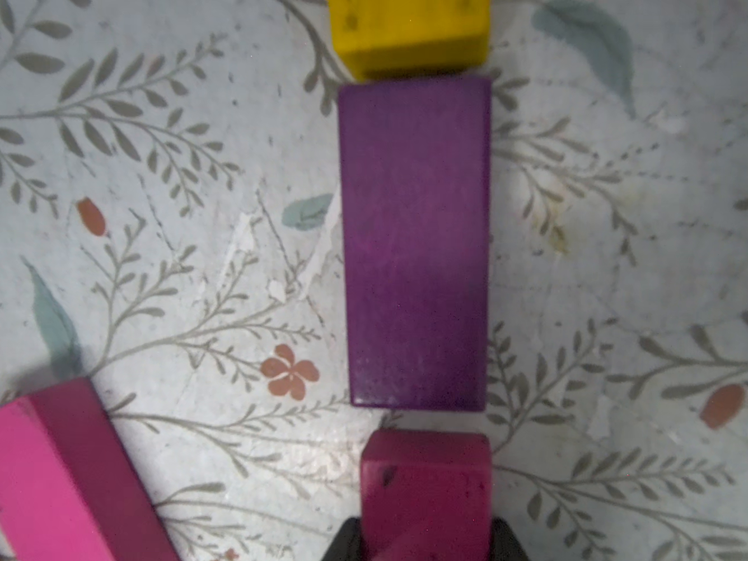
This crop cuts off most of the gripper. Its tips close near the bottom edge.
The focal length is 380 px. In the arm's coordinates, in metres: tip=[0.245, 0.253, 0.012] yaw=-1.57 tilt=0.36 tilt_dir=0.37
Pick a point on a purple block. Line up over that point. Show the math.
Purple block: pixel (414, 242)
Where the gripper would land: (431, 540)
Error right in the image ≈ -0.002 m
Error up in the image ≈ 0.068 m
Image right, in the arm's axes = (cos(yaw), sin(yaw)) = (cos(-1.57), sin(-1.57)) = (0.001, -1.000)
Image up, in the arm's axes = (-sin(yaw), cos(yaw)) = (1.000, 0.001)
Move = error right · image right + error up · image up = -0.002 · (0.001, -1.000) + 0.068 · (1.000, 0.001) = (0.068, 0.002) m
New position = tip + move = (0.245, 0.253) + (0.068, 0.002) = (0.313, 0.255) m
Length of the move = √(0.068² + 0.002²) = 0.068 m
Lined up to begin with (within 0.02 m)? 0.068 ≥ 0.02, so no
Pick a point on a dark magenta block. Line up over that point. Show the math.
Dark magenta block: pixel (426, 491)
Where the gripper would land: (431, 540)
Error right in the image ≈ 0.000 m
Error up in the image ≈ 0.019 m
Image right, in the arm's axes = (cos(yaw), sin(yaw)) = (cos(-1.57), sin(-1.57)) = (0.001, -1.000)
Image up, in the arm's axes = (-sin(yaw), cos(yaw)) = (1.000, 0.001)
Move = error right · image right + error up · image up = 0.000 · (0.001, -1.000) + 0.019 · (1.000, 0.001) = (0.019, 0.000) m
New position = tip + move = (0.245, 0.253) + (0.019, 0.000) = (0.264, 0.253) m
Length of the move = √(0.019² + 0.000²) = 0.019 m
Lined up to begin with (within 0.02 m)? 0.019 < 0.02, so yes
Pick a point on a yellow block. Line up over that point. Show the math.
Yellow block: pixel (411, 32)
Where the gripper would land: (431, 540)
Error right in the image ≈ -0.002 m
Error up in the image ≈ 0.101 m
Image right, in the arm's axes = (cos(yaw), sin(yaw)) = (cos(-1.57), sin(-1.57)) = (0.001, -1.000)
Image up, in the arm's axes = (-sin(yaw), cos(yaw)) = (1.000, 0.001)
Move = error right · image right + error up · image up = -0.002 · (0.001, -1.000) + 0.101 · (1.000, 0.001) = (0.101, 0.002) m
New position = tip + move = (0.245, 0.253) + (0.101, 0.002) = (0.346, 0.255) m
Length of the move = √(0.101² + 0.002²) = 0.101 m
Lined up to begin with (within 0.02 m)? 0.101 ≥ 0.02, so no
